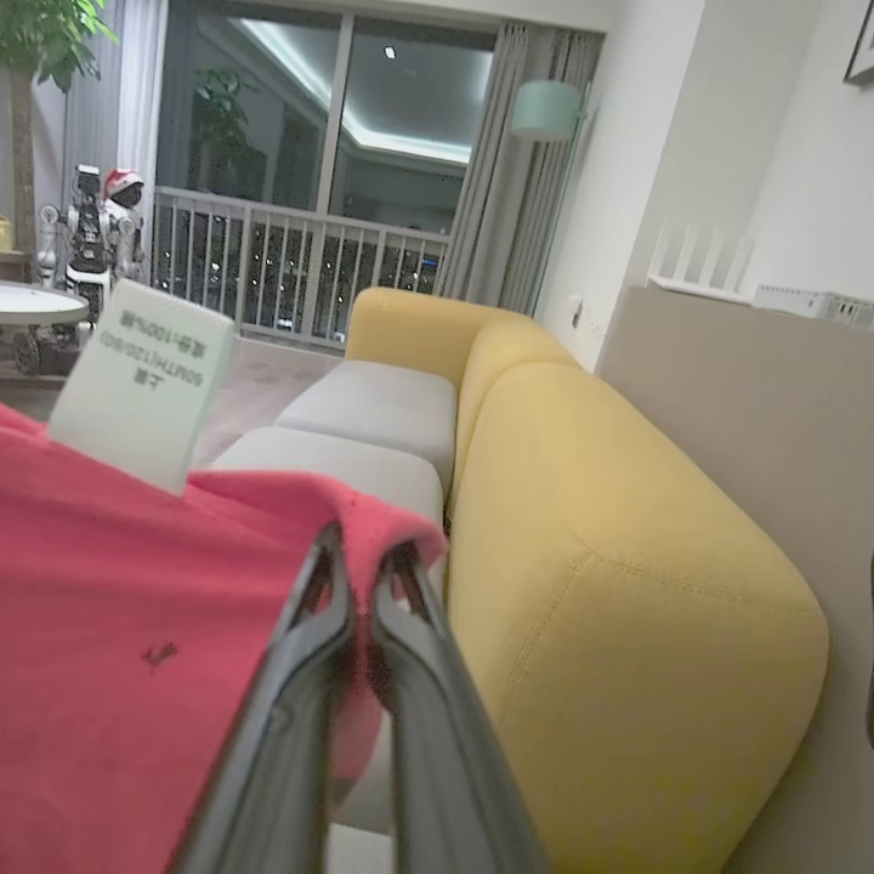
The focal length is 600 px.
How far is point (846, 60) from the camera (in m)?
1.34
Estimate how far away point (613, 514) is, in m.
0.61
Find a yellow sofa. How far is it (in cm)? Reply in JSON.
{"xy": [620, 607], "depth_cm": 54.3}
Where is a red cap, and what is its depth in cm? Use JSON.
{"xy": [124, 180], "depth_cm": 319.9}
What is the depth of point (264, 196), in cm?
386.7
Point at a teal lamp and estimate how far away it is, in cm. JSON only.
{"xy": [546, 111], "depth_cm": 305.1}
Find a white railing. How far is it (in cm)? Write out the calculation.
Pixel: (293, 260)
Edge pixels: (281, 336), (303, 212)
Span in the image = √((303 − 281)² + (336 − 212)²) = 126 px
True span ≈ 80.1 cm
Depth = focal length × true span ÷ span in the image = 600 × 80.1 ÷ 126 = 381.4 cm
